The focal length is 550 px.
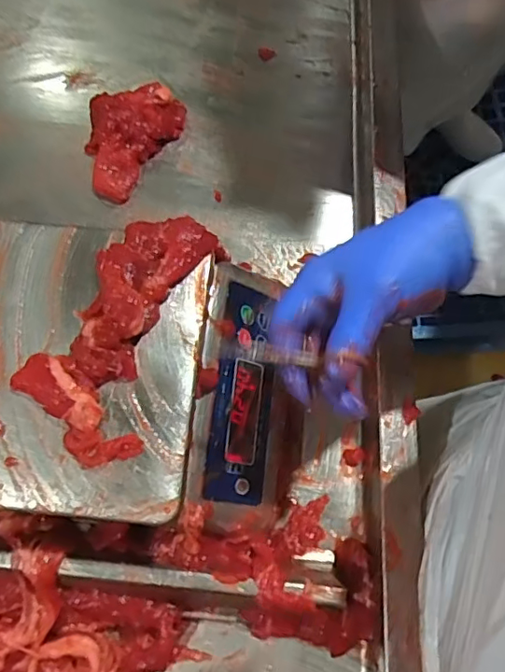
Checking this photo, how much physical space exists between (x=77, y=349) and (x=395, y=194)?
356 millimetres

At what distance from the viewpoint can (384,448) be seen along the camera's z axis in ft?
1.590

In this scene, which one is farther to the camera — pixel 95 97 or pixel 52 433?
pixel 95 97

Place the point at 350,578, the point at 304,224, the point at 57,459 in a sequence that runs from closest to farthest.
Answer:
the point at 57,459, the point at 350,578, the point at 304,224

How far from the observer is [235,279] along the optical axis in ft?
1.609

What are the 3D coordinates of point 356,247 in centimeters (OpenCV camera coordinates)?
(6.9, -5.9, 37.1)

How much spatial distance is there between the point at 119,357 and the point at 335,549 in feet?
0.838

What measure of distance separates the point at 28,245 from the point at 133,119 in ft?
0.731

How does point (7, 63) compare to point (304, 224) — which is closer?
point (304, 224)

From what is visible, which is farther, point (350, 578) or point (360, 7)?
point (360, 7)

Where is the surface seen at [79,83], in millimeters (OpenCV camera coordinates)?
(-205, -300, 655)

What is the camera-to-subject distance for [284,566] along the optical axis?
45.5 cm

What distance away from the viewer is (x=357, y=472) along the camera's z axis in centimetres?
51.2

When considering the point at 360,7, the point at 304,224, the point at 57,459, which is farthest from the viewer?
the point at 360,7

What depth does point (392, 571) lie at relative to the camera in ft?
1.471

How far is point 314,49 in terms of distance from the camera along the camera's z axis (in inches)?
26.30

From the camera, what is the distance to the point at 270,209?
60.1 centimetres

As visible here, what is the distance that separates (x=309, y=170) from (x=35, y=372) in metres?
0.371

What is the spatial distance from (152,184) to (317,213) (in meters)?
0.184

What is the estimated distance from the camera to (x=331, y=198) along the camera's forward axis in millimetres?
606

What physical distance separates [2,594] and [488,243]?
45.9 centimetres

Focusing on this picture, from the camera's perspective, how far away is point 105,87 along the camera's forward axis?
653 millimetres

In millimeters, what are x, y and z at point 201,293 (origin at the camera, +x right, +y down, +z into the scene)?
(-41, -34, 441)
